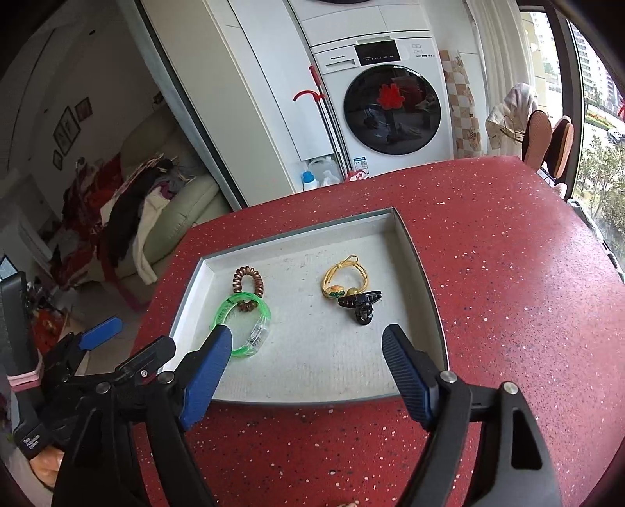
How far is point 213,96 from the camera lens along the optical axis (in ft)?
2.448

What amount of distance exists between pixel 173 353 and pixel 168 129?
154.3 centimetres

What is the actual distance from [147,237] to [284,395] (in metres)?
1.017

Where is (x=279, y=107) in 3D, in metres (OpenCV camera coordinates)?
(-0.135, -0.819, 1.038)

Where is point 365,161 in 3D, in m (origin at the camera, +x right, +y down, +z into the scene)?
(0.317, -0.560, 1.173)

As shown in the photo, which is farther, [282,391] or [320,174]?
[320,174]

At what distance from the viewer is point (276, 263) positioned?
32.6cm

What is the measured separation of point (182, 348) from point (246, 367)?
102 mm

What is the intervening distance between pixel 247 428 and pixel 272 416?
0.096 feet

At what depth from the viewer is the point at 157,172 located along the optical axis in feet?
3.282

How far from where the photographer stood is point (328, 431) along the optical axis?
16.6cm

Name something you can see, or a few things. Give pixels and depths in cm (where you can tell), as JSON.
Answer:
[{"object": "grey-rimmed tray", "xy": [422, 281], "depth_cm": 19.9}, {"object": "green translucent bracelet", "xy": [238, 298]}]

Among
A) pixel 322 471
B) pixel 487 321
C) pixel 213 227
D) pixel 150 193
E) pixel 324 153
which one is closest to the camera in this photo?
pixel 322 471

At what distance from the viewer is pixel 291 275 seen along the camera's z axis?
30.0 cm

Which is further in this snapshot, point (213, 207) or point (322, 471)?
point (213, 207)

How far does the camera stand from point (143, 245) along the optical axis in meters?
0.898

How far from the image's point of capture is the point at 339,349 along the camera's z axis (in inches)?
8.41

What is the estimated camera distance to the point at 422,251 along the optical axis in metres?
0.259
